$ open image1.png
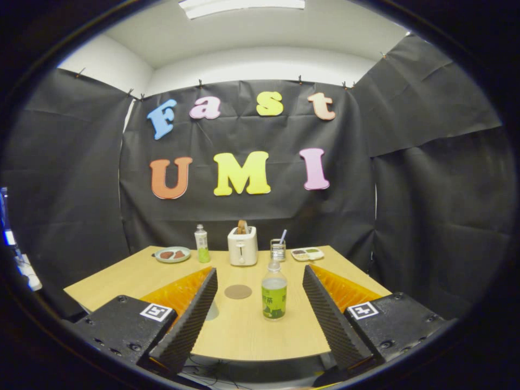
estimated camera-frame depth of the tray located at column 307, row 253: 0.788 metres.
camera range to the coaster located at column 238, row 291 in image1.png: 0.506 metres.
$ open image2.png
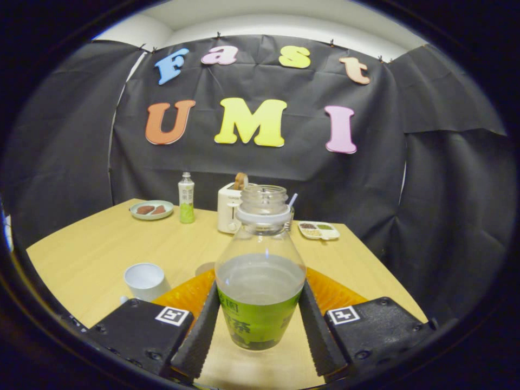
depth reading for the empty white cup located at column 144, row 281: 0.212 metres.
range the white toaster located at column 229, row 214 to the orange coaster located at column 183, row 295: 0.473 metres.
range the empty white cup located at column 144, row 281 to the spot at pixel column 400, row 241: 1.115 metres.
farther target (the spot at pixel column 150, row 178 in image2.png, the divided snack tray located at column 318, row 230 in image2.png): The spot at pixel column 150, row 178 in image2.png.
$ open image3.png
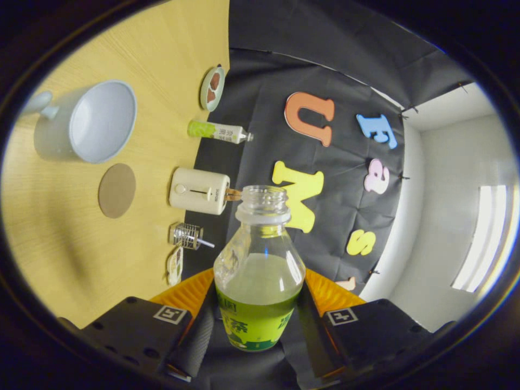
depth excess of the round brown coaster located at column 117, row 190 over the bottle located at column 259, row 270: 0.169 metres.
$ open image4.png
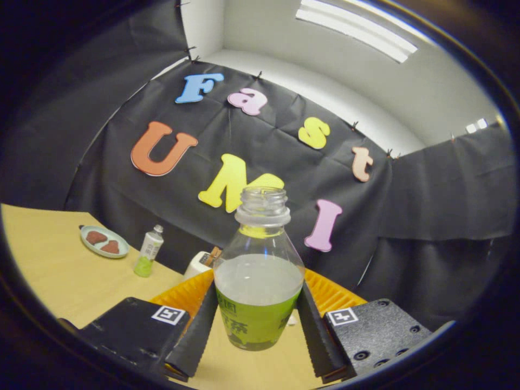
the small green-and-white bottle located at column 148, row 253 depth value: 0.440 metres.
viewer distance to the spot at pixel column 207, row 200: 0.736 metres.
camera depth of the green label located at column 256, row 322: 0.088 metres.
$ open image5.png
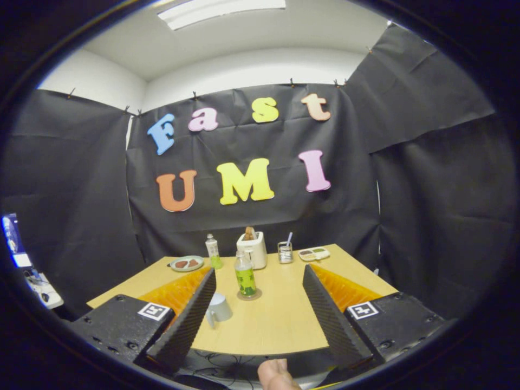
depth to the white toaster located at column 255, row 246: 0.774 metres.
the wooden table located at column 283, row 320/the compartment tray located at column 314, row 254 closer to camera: The wooden table.
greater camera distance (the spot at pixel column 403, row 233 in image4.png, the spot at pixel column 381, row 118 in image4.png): The spot at pixel column 381, row 118 in image4.png.
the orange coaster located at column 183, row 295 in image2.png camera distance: 0.087 metres.
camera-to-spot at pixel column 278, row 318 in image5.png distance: 0.376 metres.
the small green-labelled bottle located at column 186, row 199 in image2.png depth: 0.622 metres.
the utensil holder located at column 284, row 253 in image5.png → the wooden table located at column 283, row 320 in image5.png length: 0.466 metres.
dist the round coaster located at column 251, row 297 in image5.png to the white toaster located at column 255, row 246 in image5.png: 0.295 metres.
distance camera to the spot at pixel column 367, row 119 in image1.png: 0.971 metres.
